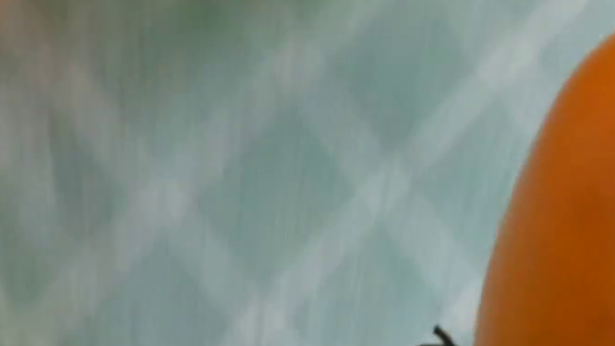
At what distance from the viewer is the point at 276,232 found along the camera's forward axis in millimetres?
236

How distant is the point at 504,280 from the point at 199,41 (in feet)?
0.53

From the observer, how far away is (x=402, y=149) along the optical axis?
24.0cm

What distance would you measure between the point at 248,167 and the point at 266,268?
0.095 ft

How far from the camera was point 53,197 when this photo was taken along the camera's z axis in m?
0.23

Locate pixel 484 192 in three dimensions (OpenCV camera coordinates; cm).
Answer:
(5.2, 0.6, 24.2)

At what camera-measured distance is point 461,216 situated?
24.2cm

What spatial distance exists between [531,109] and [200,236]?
0.338 ft

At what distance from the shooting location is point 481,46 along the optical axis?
242 millimetres

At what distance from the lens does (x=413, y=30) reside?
0.786 ft

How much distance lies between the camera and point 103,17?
231 millimetres

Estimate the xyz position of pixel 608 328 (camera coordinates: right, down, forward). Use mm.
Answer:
(26, 14, 71)

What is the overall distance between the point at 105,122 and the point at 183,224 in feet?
0.11

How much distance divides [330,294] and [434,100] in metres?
0.06

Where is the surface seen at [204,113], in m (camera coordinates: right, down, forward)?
(-0.028, -0.016, 0.234)

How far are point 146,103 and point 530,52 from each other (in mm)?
111

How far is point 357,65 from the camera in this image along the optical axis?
0.24m

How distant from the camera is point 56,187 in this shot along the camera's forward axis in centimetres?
22.9
